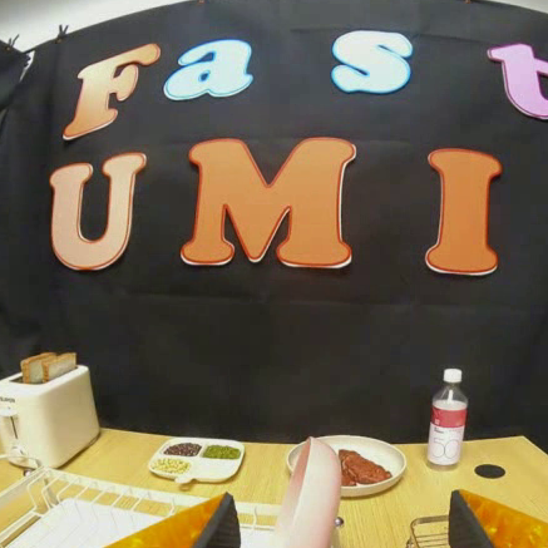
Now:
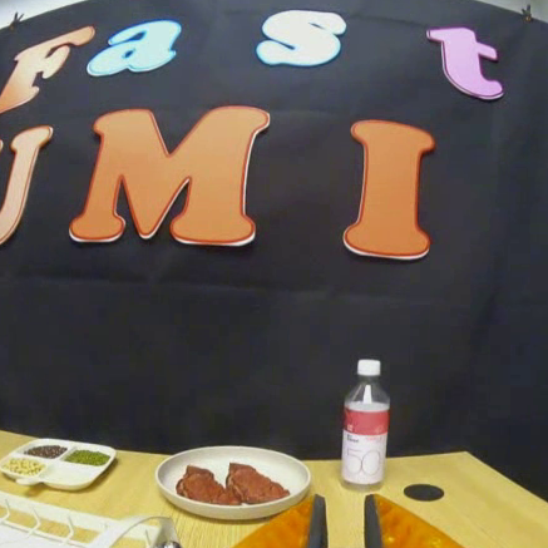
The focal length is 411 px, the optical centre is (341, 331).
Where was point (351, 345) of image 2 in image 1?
[431, 348]
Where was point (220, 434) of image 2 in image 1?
[323, 424]
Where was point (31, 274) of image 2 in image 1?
[143, 291]
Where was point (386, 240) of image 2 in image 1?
[461, 259]
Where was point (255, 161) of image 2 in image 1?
[346, 191]
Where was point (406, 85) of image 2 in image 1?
[474, 110]
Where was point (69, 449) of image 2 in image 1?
[202, 446]
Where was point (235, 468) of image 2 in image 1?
[344, 454]
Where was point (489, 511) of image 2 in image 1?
[538, 487]
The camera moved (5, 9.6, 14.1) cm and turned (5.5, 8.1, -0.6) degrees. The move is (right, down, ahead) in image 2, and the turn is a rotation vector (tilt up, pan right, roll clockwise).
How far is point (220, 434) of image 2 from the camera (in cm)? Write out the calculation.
In image 1: (323, 424)
Lens distortion: too large to triangulate
Depth by eye ≈ 65.0 cm
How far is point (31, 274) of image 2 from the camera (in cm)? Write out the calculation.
In image 1: (143, 291)
Lens distortion: too large to triangulate
Depth by eye ≈ 60.0 cm
